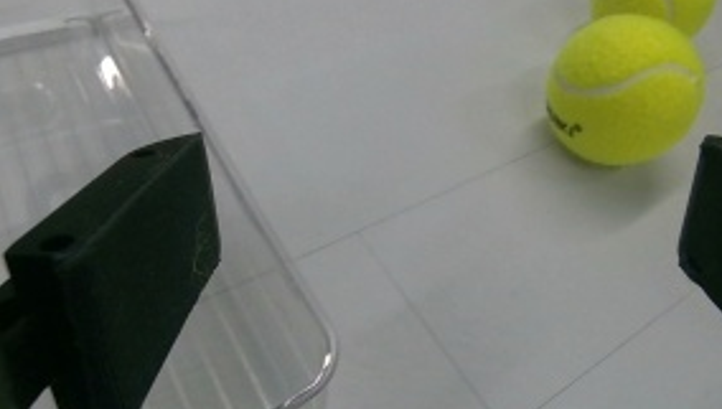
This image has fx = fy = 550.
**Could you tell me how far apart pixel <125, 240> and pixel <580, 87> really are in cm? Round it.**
About 20 cm apart.

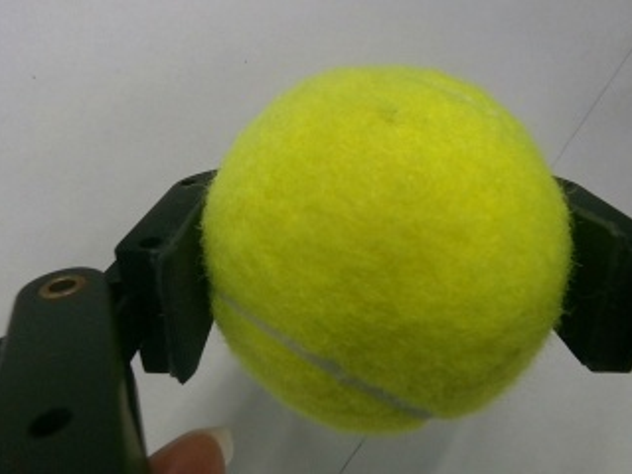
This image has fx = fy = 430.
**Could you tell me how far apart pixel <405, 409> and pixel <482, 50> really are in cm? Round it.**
About 20 cm apart.

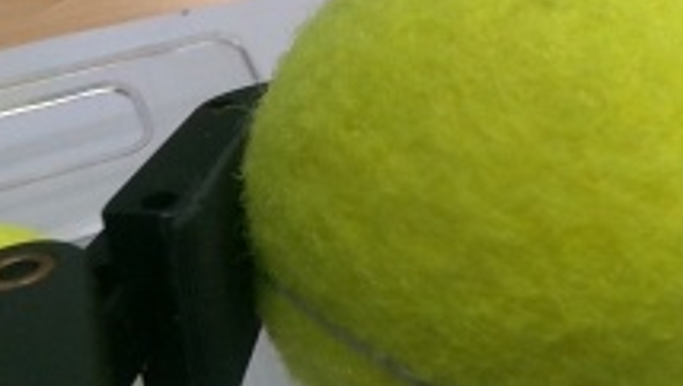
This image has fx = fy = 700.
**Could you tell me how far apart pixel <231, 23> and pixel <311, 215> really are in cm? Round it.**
About 30 cm apart.

